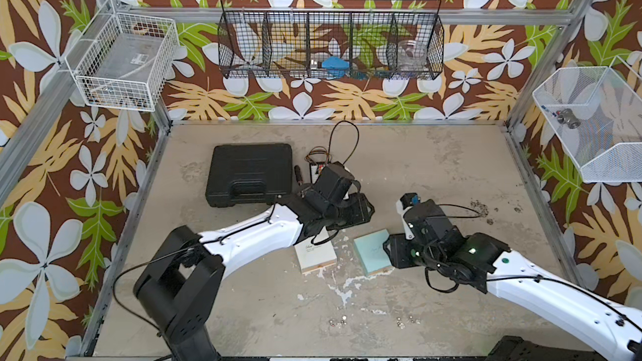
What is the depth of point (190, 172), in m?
1.106
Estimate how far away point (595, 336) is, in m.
0.447
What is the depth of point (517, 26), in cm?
99.6
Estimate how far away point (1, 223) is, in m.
0.621
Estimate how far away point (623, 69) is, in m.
0.800
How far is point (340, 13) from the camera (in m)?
0.933
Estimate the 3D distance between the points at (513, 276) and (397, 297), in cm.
39.6
